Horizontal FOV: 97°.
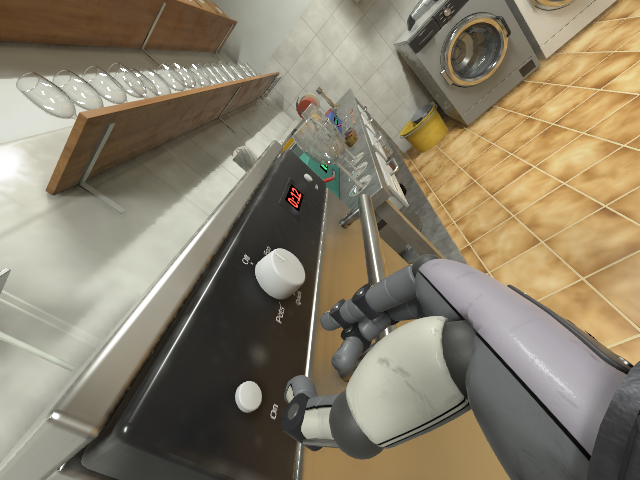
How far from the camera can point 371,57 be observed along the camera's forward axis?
8.682 feet

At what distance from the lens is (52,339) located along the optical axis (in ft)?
1.854

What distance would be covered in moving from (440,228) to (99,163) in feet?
4.456

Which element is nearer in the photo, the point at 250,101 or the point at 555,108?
the point at 555,108

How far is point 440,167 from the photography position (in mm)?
2305

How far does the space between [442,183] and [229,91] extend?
5.146ft

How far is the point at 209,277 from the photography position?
204 mm

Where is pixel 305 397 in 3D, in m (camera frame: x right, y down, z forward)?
(-0.005, 0.059, 0.108)

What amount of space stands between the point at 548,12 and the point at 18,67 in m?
2.935

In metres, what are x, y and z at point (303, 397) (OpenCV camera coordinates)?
(-0.006, 0.060, 0.109)

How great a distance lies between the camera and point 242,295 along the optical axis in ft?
0.695

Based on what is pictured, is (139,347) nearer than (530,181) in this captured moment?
Yes

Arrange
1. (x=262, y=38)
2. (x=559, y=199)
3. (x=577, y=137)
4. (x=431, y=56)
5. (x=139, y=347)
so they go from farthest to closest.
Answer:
(x=262, y=38)
(x=431, y=56)
(x=577, y=137)
(x=559, y=199)
(x=139, y=347)

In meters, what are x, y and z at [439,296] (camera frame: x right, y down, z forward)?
(0.037, 0.018, 0.089)

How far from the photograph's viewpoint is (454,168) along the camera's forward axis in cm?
213.9

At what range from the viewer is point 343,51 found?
8.644ft

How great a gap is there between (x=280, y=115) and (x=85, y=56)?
1.733 meters

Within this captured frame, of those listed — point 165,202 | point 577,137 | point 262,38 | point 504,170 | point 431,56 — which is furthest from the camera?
point 262,38

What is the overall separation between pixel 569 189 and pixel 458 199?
0.611 meters

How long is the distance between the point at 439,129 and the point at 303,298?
2763 millimetres

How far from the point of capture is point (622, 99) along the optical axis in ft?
4.584

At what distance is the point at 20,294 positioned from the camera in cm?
57.2

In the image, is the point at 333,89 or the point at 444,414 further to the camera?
the point at 333,89
